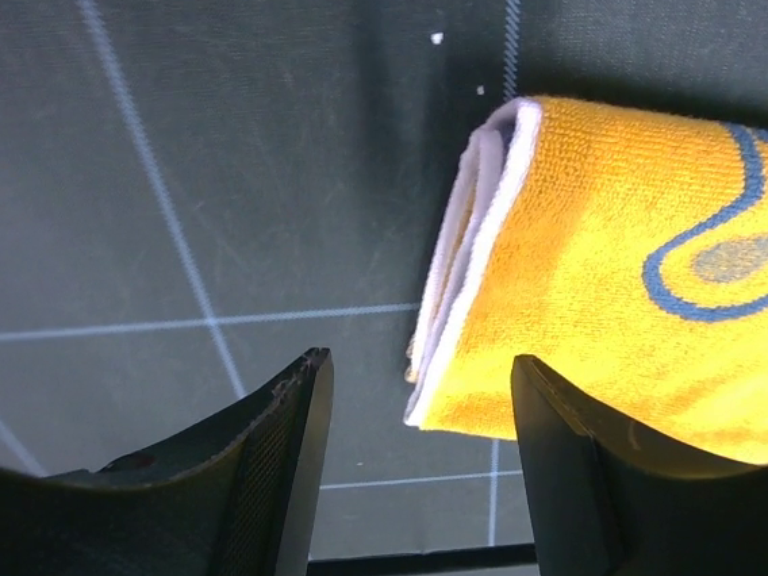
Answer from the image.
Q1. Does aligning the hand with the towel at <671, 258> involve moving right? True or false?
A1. True

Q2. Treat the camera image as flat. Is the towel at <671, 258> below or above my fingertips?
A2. Above

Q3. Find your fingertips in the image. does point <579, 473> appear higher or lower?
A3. Lower

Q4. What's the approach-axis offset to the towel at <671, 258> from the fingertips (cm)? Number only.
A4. 2.7

